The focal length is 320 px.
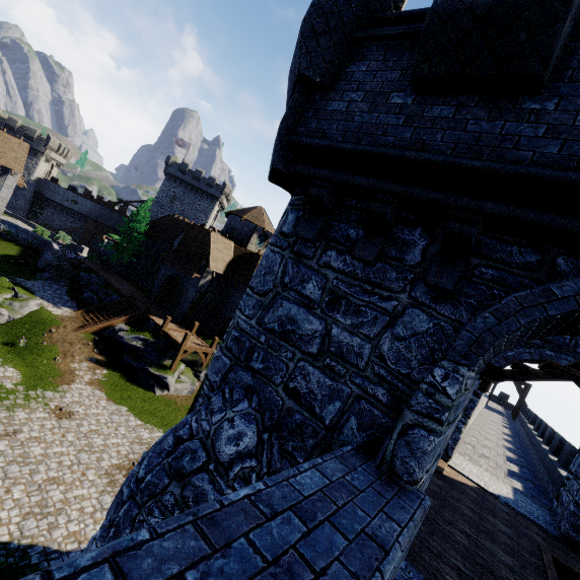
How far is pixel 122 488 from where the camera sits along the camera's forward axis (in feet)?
16.2

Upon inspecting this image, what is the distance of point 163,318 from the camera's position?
96.0 feet

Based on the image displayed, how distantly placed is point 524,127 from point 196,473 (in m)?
5.58

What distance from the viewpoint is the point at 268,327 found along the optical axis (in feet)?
16.3

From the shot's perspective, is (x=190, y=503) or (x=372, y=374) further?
(x=190, y=503)

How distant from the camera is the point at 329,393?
13.8 feet

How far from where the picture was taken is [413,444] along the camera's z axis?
3.39 metres

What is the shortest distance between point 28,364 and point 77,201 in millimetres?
44938

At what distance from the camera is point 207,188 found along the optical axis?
56893mm

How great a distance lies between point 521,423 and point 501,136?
112ft

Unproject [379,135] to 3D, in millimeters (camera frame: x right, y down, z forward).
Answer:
(1160, -1998, 4149)

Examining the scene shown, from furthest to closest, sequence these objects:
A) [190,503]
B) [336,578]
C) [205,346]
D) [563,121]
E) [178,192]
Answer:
[178,192] > [205,346] > [190,503] > [563,121] > [336,578]

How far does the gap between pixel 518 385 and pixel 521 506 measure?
105ft

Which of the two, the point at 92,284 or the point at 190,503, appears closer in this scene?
the point at 190,503

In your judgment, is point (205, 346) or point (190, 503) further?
point (205, 346)

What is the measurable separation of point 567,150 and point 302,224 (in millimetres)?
3075

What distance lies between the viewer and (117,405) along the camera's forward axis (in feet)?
69.1

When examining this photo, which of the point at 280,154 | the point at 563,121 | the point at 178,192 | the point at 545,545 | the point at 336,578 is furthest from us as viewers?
the point at 178,192

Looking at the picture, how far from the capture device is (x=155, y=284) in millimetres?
33028

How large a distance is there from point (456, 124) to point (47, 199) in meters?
68.0

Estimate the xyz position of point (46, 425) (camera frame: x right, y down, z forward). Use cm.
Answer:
(-1241, 688, 1671)

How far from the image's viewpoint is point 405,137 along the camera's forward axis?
155 inches

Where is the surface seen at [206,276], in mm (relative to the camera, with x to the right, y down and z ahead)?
(-7661, -1292, 29836)
